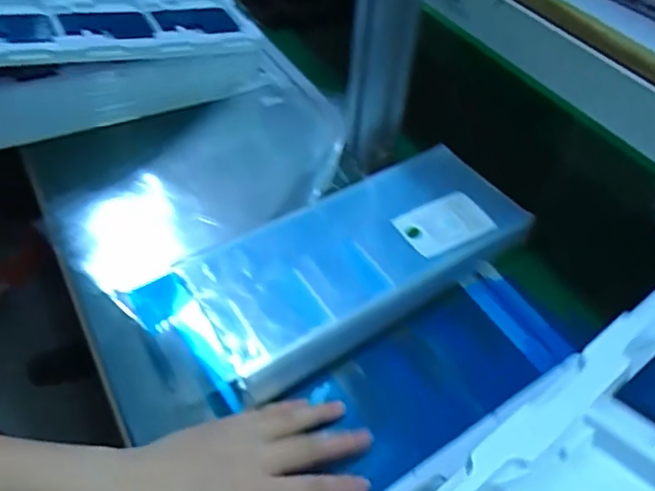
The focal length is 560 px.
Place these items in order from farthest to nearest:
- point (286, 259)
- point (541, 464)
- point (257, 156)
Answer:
1. point (257, 156)
2. point (286, 259)
3. point (541, 464)

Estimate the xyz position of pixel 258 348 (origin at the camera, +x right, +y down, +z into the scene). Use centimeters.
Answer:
(-5.0, 7.4, 40.6)

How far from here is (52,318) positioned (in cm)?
125.2

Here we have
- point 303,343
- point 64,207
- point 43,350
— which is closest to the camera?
point 303,343

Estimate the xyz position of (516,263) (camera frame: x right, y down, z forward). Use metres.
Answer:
(0.207, 0.020, 0.611)

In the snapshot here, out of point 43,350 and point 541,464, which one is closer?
point 541,464

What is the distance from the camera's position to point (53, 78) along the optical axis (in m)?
0.583

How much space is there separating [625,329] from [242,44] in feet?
1.753

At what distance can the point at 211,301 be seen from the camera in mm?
434

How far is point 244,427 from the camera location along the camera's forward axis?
0.384 metres

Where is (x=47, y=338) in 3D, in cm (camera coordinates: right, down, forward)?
(-61.2, 20.3, 123.3)

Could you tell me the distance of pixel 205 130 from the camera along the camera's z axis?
64.2 centimetres

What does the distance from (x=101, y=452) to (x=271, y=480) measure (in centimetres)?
11.0

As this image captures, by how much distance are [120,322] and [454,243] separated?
0.286m

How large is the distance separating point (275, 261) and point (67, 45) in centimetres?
32.8

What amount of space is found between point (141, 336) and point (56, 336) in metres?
0.925

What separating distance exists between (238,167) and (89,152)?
0.540ft

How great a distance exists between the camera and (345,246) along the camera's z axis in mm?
480

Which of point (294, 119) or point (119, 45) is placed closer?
point (119, 45)

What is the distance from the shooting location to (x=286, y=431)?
0.381 metres

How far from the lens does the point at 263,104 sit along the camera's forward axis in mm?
664

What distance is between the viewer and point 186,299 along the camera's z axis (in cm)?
43.1

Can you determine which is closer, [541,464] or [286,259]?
[541,464]
